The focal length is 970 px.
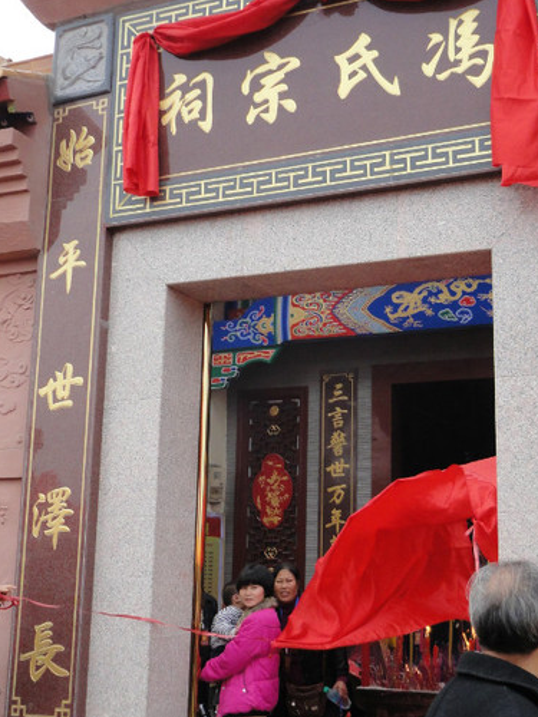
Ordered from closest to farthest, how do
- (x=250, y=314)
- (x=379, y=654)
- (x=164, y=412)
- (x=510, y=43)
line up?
(x=510, y=43) → (x=164, y=412) → (x=379, y=654) → (x=250, y=314)

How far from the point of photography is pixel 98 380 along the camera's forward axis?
502 cm

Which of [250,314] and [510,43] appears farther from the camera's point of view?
[250,314]

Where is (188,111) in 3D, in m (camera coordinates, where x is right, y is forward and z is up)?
(-0.41, 5.12, 1.28)

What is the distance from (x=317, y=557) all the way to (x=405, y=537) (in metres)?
3.27

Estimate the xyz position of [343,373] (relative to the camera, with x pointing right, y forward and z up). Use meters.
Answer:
(0.68, 8.72, -0.14)

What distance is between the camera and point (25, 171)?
5.25 metres

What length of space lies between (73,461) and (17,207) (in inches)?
55.1

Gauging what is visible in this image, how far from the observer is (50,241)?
5.31 metres

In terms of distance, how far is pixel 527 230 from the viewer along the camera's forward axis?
4.16 metres

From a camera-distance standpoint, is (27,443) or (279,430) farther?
(279,430)

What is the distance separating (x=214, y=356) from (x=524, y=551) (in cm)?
488

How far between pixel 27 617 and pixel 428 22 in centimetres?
347

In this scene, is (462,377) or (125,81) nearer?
(125,81)

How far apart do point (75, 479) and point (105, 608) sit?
2.13 ft

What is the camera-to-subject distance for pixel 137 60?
5.22 m

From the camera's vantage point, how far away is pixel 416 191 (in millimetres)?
4459

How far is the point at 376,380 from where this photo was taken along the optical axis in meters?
8.57

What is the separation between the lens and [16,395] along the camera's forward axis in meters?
5.36

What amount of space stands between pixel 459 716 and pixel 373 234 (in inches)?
122

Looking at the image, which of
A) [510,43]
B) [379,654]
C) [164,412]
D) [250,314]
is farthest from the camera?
[250,314]

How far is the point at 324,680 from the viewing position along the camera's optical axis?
18.0ft

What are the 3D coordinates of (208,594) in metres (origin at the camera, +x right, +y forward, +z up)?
(-0.50, 8.32, -2.01)
